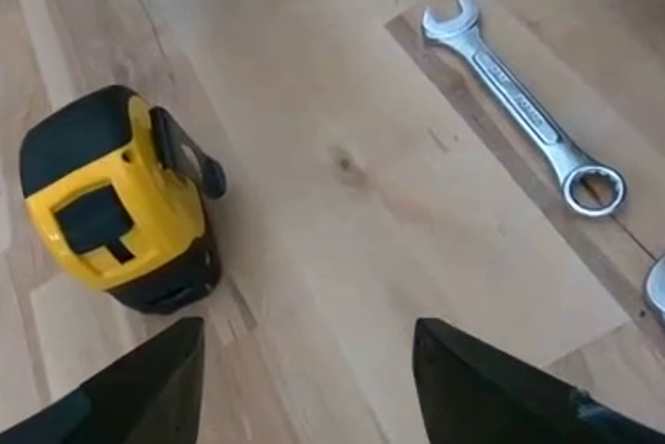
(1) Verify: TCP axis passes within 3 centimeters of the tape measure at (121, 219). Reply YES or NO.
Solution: NO
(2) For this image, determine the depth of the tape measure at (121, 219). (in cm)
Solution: 20.5 centimeters
